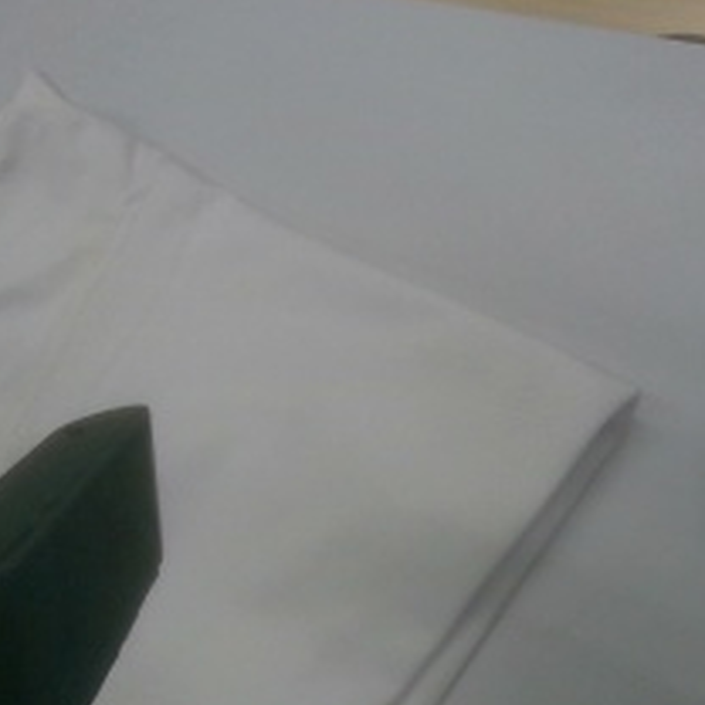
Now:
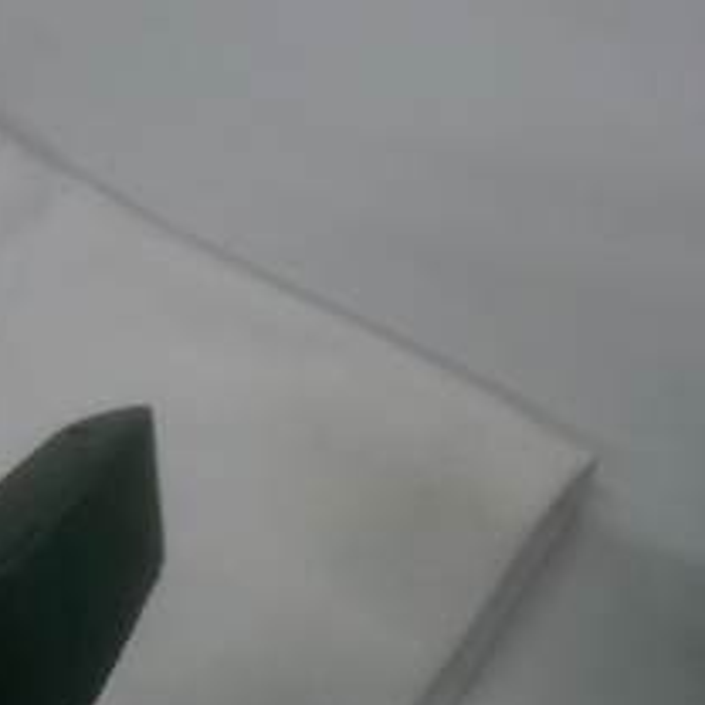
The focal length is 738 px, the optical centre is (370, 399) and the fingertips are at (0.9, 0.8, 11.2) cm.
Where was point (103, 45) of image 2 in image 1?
[243, 94]
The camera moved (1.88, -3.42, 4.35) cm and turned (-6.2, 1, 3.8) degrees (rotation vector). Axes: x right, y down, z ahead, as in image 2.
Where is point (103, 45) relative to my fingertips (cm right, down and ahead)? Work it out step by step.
Same point in image 1: (243, 94)
Lens distortion: small
With the camera's turn undone = (243, 94) rotated by (6.2, -1, -3.8) degrees = (199, 5)
Disparity in x = 199 - 103 = 96 px
Pixels from centre = 199 - 370 = -171 px
Depth = (focal length · move right - pixels from centre · move ahead) / disparity = (738 · 1.88 - (-171) · 4.35) / 96 = (1387.44 - (-743.85)) / 96 = 2131.29 / 96 = 22.2 cm
Right of the camera = (x - centre x) · depth / focal length = (103 - 370) · 22.2 / 738 = -8.0 cm
Down from the camera = (y - centre y) · depth / focal length = (45 - 399) · 22.2 / 738 = -10.6 cm
Offset = (right, down, depth) - fingertips = (-8.0, -10.6, 22.2) - (0.9, 0.8, 11.2) = (-8.9, -11.4, 11.0) cm
Between the fingers? no
